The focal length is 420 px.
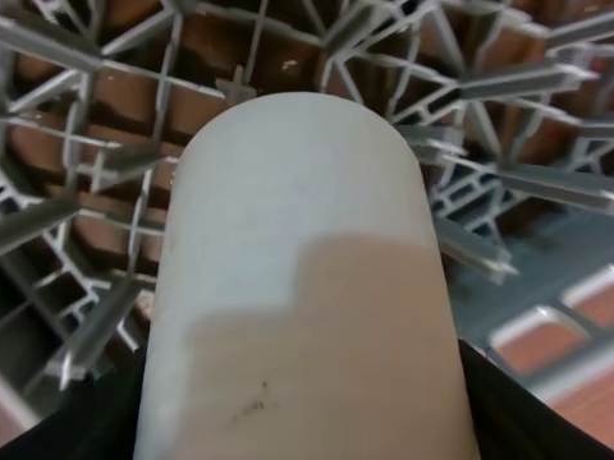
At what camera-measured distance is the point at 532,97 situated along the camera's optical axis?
22.5cm

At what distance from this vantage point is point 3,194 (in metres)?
0.202

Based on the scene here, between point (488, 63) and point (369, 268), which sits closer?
point (369, 268)

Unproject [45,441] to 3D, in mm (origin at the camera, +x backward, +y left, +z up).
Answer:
(-55, 36, -29)

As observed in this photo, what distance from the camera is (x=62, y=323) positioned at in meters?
0.224

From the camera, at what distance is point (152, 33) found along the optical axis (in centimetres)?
19.7

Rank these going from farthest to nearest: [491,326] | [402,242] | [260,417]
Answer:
[491,326]
[402,242]
[260,417]

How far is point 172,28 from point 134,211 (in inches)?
3.76

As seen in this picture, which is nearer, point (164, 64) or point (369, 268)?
point (369, 268)

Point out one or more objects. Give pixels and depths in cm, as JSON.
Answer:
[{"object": "small white cup", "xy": [298, 256], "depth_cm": 7.3}]

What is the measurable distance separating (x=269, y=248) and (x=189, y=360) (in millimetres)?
23

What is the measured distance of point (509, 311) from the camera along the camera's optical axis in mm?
211

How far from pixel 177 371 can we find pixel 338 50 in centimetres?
18.3

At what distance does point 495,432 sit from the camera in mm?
70

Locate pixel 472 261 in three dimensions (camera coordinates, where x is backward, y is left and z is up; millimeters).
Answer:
(-172, -68, -13)

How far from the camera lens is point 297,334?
0.067 m

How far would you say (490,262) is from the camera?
16.3cm

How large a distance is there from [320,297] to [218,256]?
0.068 feet
